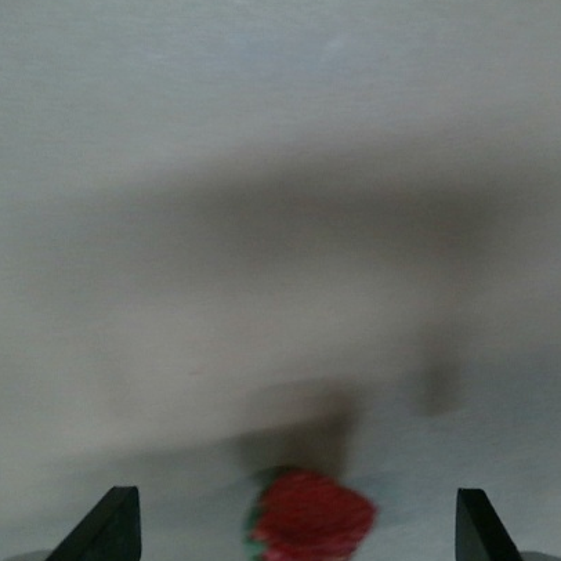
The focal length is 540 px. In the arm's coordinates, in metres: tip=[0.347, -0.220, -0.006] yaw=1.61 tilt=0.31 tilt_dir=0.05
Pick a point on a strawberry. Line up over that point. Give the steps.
Strawberry: at (311, 520)
Where the gripper would land: (299, 500)
Error right in the picture ≈ 0.005 m
Error up in the picture ≈ 0.007 m (measured parallel to the ground, though from here the point appears below the landing spot)
Picture right, in the arm's axes = (cos(yaw), sin(yaw)) = (cos(1.61), sin(1.61)) = (-0.039, 0.999)
Picture up, in the arm's axes = (-sin(yaw), cos(yaw)) = (-0.999, -0.039)
Move = error right × picture right + error up × picture up = 0.005 × (-0.039, 0.999) + 0.007 × (-0.999, -0.039) = (-0.007, 0.005) m
Goal = tip + move = (0.347, -0.220) + (-0.007, 0.005) = (0.340, -0.215) m
Distance to move = √((-0.007)² + 0.005²) = 0.009 m
Already lined up (within 0.02 m)? 0.009 < 0.02, so yes
